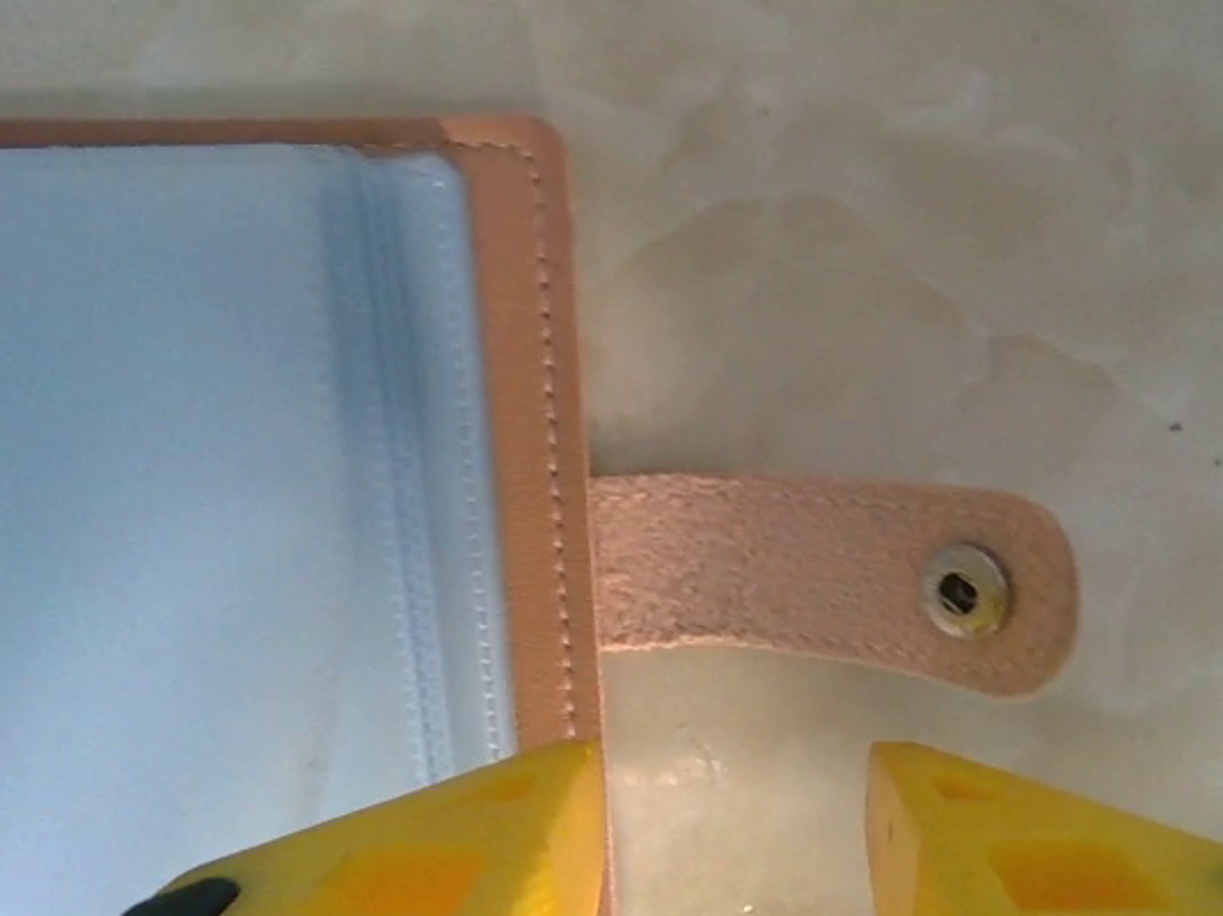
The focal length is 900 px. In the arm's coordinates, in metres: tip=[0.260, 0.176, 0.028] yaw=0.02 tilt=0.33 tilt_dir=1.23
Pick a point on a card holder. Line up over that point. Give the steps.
Card holder: pixel (230, 461)
Where the gripper would land: (717, 700)
Offset right in the image ≈ -0.052 m
Offset up in the image ≈ 0.033 m
Image right, in the arm's axes = (cos(yaw), sin(yaw)) = (cos(0.02), sin(0.02)) = (1.000, 0.020)
Image up, in the arm's axes = (-sin(yaw), cos(yaw)) = (-0.020, 1.000)
Move = offset right × image right + offset up × image up = -0.052 × (1.000, 0.020) + 0.033 × (-0.020, 1.000) = (-0.053, 0.032) m
Goal = tip + move = (0.260, 0.176) + (-0.053, 0.032) = (0.207, 0.208) m
Length of the move = √((-0.053)² + 0.032²) = 0.062 m
Lined up to begin with (within 0.02 m)? 0.062 ≥ 0.02, so no
